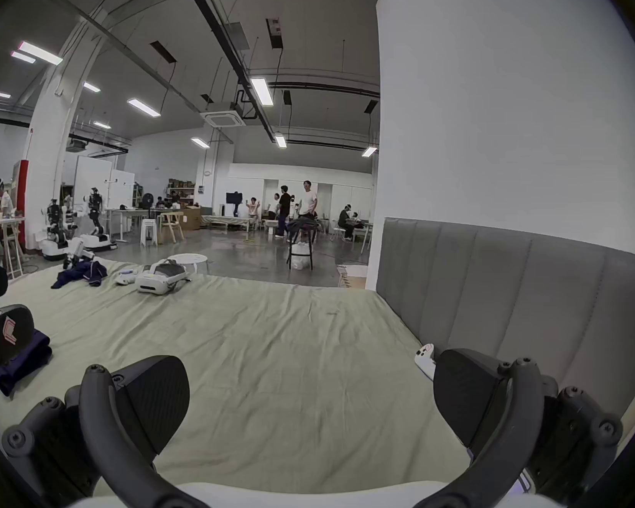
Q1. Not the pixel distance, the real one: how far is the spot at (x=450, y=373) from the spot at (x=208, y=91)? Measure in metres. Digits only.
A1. 8.294

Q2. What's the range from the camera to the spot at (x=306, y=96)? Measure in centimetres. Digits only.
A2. 607.9

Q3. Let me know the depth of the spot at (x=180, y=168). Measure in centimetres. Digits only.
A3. 649.6

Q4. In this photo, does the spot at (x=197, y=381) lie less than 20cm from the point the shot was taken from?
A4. No.

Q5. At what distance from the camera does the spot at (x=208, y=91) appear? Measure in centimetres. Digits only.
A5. 525.8

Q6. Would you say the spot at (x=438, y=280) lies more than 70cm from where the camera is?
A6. No.

